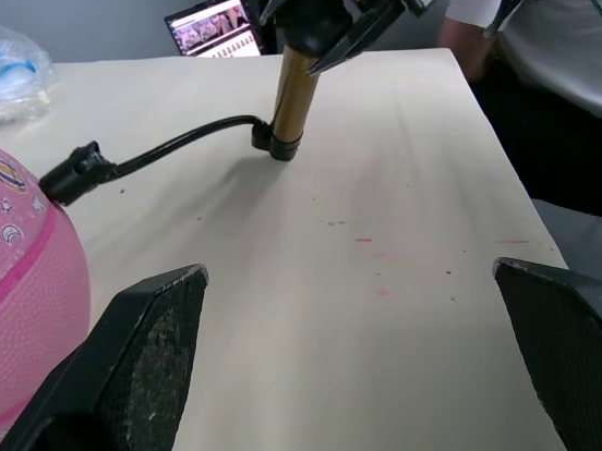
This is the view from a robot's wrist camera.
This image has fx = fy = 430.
Q1. How far away from the viewer does the hand pump near <296, 88> sit?
A1. About 31.9 centimeters from the camera.

Q2. Camera-to-pixel <388, 264> range?
A2. Roughly 29.1 centimeters.

Q3. I want to know how far pixel <305, 268> is from the camera.
A3. About 29.2 centimeters from the camera.

Q4. Of pixel <65, 296> and pixel <413, 277>, which sits deeper in the scene?
A4. Looks like pixel <413, 277>.

